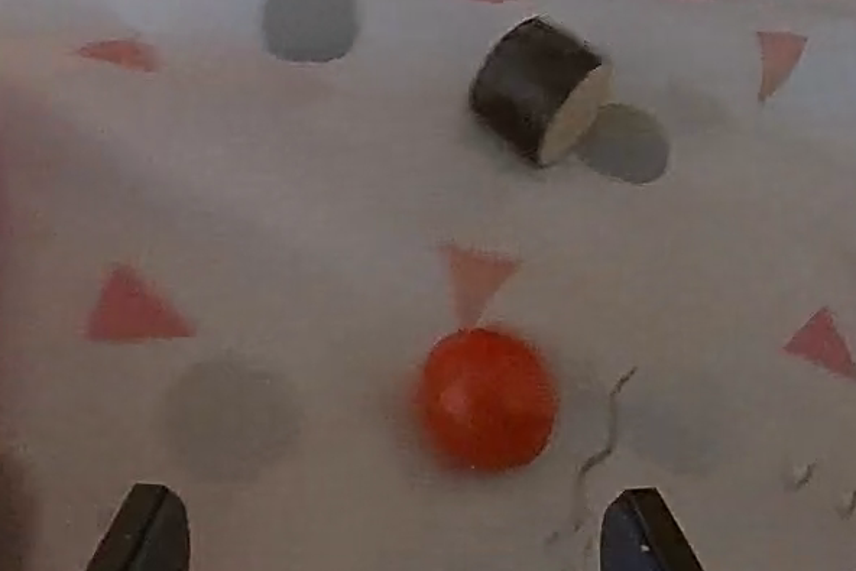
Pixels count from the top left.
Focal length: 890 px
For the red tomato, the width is 28 millimetres.
